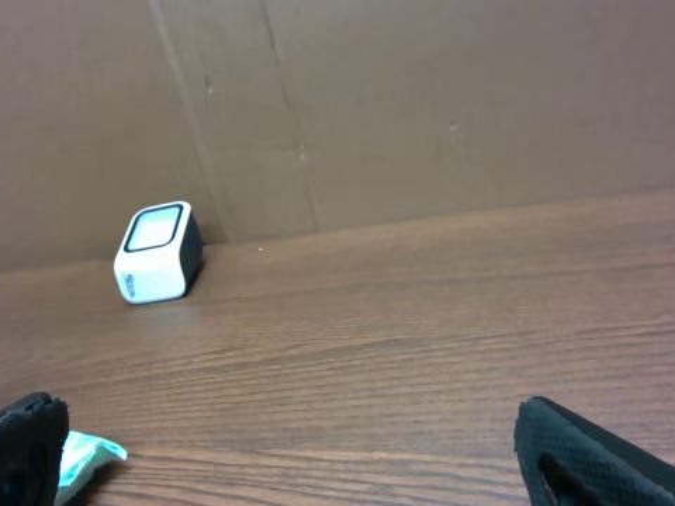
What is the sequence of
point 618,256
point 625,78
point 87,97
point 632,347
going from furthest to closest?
point 87,97 > point 625,78 > point 618,256 > point 632,347

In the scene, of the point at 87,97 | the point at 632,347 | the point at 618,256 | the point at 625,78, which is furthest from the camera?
the point at 87,97

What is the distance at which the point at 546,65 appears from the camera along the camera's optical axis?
20.48 inches

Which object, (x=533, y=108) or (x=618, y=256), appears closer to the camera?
(x=618, y=256)

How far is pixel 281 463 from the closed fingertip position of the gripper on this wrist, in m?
0.24

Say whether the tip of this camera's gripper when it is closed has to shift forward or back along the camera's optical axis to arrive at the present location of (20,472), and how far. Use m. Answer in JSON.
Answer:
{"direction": "back", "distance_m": 0.019}

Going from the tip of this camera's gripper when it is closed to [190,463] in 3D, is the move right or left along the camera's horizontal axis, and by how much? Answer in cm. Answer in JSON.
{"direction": "left", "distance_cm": 9.9}

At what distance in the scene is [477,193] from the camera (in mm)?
601

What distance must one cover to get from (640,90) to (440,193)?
23.5 centimetres

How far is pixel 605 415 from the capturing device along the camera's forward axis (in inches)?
11.81

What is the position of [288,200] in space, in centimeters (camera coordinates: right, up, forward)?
(-7.0, 7.5, 64.6)

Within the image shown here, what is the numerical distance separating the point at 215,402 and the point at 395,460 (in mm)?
159

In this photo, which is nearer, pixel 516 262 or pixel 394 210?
pixel 516 262

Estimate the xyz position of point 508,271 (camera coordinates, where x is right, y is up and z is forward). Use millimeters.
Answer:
(169, -19, 468)

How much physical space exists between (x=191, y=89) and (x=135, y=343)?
1.105 feet

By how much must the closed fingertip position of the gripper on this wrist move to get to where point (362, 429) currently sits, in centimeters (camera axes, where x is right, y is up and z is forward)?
(2.5, -9.0, 23.0)

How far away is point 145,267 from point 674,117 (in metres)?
0.62

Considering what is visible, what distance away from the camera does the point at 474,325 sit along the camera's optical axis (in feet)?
1.32

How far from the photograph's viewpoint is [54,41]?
590mm

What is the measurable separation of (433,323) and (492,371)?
0.250 feet

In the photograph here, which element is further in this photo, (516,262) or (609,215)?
(609,215)

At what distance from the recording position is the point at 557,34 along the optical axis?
50.4 cm

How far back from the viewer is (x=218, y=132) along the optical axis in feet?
2.02

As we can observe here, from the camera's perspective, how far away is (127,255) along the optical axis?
54.7 cm

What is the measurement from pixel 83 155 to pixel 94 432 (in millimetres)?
464

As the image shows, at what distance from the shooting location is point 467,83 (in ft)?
1.77

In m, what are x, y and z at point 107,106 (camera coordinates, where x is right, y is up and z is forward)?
(-0.328, 0.210, 0.622)
